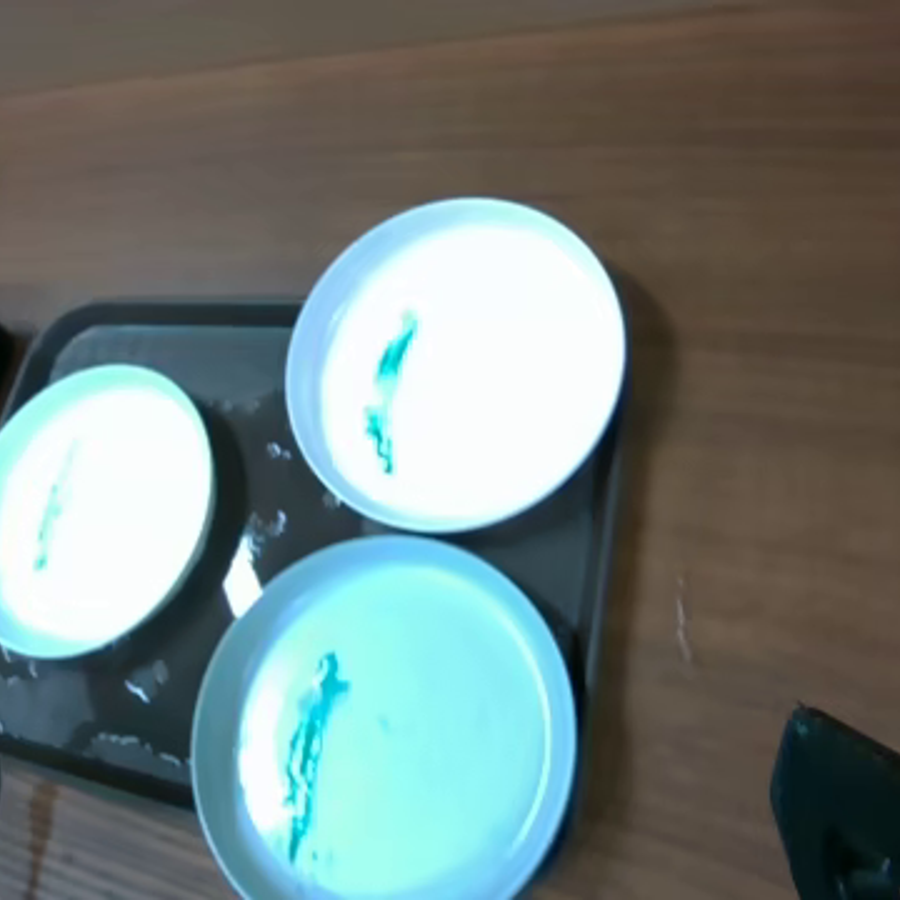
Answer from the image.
Q: Tool tip moves 4 in along its heading. Still short of the blue plate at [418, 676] afterwards?
A: yes
